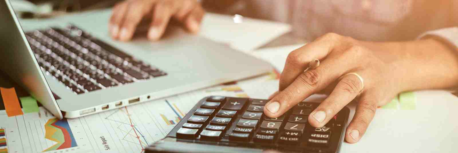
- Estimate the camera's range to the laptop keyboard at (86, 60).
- The camera is separated from the laptop keyboard at (86, 60) by 74.7 cm.
